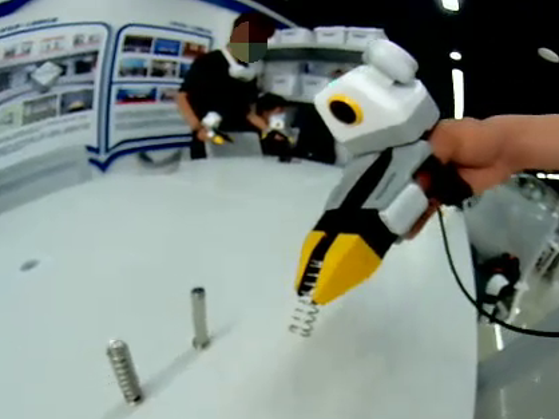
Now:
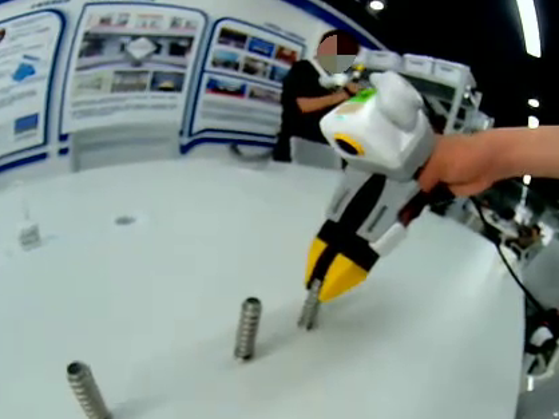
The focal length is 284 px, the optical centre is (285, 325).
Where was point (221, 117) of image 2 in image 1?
[135, 125]
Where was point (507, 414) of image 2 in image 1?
[467, 390]
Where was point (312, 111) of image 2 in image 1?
[226, 102]
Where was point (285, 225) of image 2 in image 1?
[189, 229]
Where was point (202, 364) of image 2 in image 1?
[96, 415]
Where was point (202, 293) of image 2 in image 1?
[95, 332]
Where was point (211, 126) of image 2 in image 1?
[127, 137]
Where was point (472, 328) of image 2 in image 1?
[411, 298]
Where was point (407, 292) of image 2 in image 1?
hidden
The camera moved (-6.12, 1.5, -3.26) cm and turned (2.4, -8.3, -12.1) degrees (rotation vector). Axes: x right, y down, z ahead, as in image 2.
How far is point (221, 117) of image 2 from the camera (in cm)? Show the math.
Same point in image 1: (135, 125)
Lens distortion: too large to triangulate
Estimated depth ≈ 182.7 cm
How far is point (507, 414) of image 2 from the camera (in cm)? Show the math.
Same point in image 1: (467, 390)
Lens distortion: too large to triangulate
Estimated depth ≈ 24.7 cm
